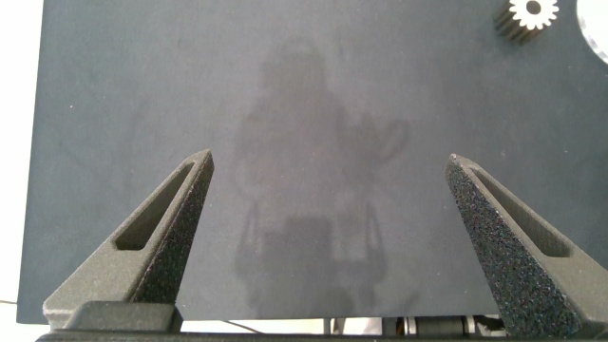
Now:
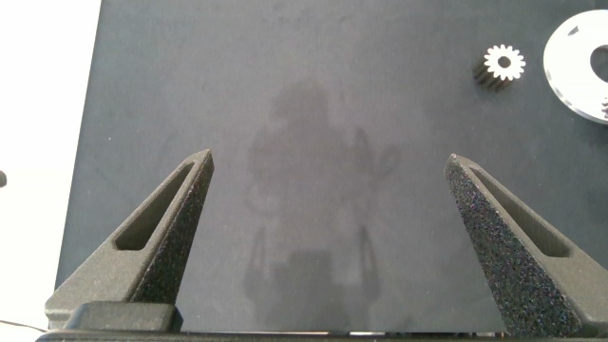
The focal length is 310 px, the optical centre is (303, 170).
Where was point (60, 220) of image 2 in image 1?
[20, 202]
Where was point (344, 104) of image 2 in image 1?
[344, 62]
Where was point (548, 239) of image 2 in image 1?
on the gripper
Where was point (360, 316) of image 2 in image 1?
[364, 301]
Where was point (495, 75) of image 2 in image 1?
[521, 24]
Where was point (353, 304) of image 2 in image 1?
[356, 288]
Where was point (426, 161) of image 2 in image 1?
[438, 127]
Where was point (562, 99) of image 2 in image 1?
[597, 51]
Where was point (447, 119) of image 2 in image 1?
[463, 77]
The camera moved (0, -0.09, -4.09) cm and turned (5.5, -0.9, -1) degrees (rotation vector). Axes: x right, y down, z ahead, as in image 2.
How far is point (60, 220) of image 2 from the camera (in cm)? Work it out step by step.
Same point in image 1: (20, 202)
Lens distortion: small
With the camera's turn undone = (20, 202) rotated by (-5.5, 0.9, 1) degrees = (24, 227)
Disparity in x = 24 - 60 = -36 px
Pixels from centre = 24 - 303 = -279 px
Depth = (focal length · move right - pixels from centre · move ahead) / disparity = (310 · 0 - (-279) · (-4.09)) / (-36) = (0 - 1141.11) / (-36) = -1141.11 / (-36) = 31.7 cm
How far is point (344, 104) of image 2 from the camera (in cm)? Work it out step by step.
Same point in image 1: (344, 62)
Lens distortion: small
With the camera's turn undone = (344, 62) rotated by (-5.5, 0.9, 1) degrees = (349, 95)
Disparity in y = 95 - 104 = -9 px, too small to triangulate
Estimated depth ≈ 34.3 cm
